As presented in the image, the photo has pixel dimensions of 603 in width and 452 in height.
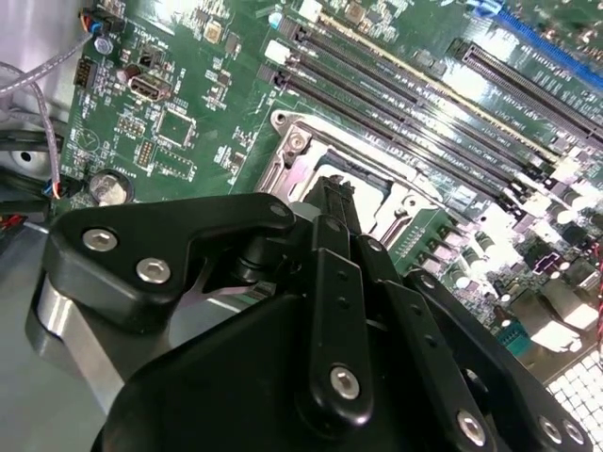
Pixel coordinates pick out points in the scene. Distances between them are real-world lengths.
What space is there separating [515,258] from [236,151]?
0.576 ft

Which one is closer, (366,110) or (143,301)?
(143,301)

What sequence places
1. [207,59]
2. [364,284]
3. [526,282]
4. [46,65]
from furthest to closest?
[526,282]
[207,59]
[46,65]
[364,284]

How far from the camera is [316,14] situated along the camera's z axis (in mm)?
146

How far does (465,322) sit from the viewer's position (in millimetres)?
107

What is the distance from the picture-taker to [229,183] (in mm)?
204

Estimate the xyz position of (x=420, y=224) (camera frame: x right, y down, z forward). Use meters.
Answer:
(0.068, 0.000, 0.212)

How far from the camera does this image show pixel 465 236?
214 millimetres

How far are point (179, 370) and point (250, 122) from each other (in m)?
0.148

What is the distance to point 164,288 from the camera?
0.070 metres

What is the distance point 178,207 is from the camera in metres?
0.093

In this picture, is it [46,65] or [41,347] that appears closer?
[41,347]

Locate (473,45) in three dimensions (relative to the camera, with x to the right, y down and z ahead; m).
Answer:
(0.073, -0.076, 0.157)

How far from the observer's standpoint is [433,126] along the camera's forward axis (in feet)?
0.600

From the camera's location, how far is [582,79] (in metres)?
0.169

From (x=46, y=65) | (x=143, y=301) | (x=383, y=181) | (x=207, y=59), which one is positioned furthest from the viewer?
(x=383, y=181)

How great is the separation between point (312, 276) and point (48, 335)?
0.058m

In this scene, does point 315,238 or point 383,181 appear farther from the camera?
point 383,181

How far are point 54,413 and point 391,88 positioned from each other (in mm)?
200

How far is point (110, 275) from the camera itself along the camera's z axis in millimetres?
66

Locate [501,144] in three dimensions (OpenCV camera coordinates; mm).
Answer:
(101, -40, 185)

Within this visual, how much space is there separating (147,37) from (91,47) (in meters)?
0.028
